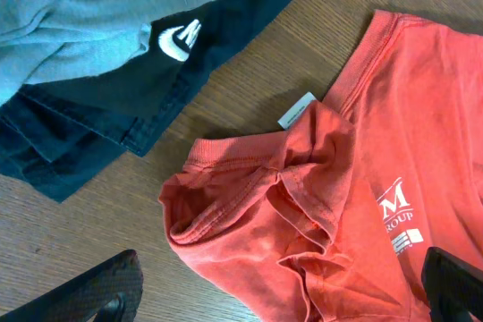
[INFO] required vertical gripper shift to the dark garment at x=63, y=137, wrist frame: Up 0.015 m.
[INFO] distance from fingertips to the grey garment at x=67, y=39: 0.119 m.
[INFO] left/right shift for the dark garment at x=63, y=137: Left 0.118 m.
[INFO] the T-shirt at x=312, y=207 horizontal side vs hand: Right.
[INFO] camera-to-dark garment at x=63, y=137 distance: 0.155 m.
[INFO] forward reach from the fingertips to the T-shirt at x=312, y=207: 0.084 m.
